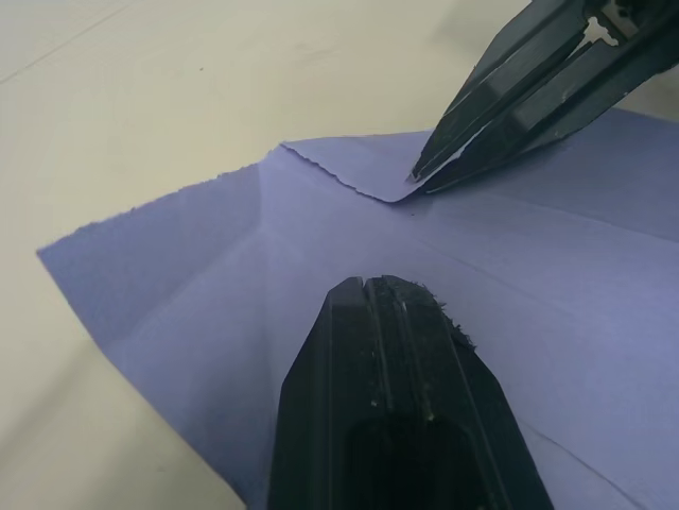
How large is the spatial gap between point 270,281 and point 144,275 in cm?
2.8

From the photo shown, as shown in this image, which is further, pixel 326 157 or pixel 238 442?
pixel 326 157

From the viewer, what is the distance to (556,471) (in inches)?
2.87

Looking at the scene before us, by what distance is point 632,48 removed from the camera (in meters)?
0.091

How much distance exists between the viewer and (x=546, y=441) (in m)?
0.077

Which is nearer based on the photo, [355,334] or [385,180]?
[355,334]

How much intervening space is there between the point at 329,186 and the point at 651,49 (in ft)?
0.264

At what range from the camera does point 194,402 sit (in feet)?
0.270

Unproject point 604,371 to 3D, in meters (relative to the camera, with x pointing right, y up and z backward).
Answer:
(0.054, -0.024, -0.084)

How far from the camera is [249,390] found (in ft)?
0.271

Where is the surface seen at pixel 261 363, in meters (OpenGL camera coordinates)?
(-0.016, -0.023, -0.087)

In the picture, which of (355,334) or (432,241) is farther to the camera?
(432,241)

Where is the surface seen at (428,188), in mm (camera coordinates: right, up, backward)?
(23, 17, -110)

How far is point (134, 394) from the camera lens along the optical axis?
8.4 centimetres

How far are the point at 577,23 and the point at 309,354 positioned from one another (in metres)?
0.093

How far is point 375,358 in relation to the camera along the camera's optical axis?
6.2 centimetres

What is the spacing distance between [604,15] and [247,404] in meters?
0.115

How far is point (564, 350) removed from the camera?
8.8 cm

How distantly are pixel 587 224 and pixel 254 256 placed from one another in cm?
8.4

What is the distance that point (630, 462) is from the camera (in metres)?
0.074
